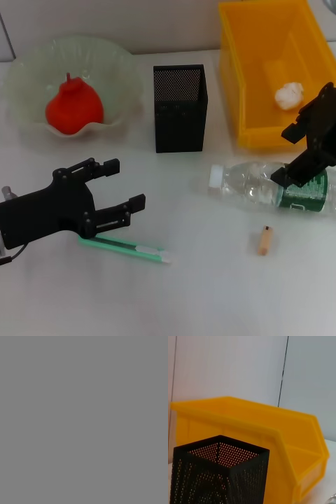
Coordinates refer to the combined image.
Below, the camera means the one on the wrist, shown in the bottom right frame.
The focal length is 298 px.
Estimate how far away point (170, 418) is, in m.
0.51
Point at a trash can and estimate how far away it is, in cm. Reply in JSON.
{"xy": [255, 447], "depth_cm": 33.0}
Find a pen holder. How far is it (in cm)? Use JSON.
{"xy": [218, 486], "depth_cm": 27.1}
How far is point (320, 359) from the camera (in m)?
0.81
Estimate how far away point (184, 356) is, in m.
0.51
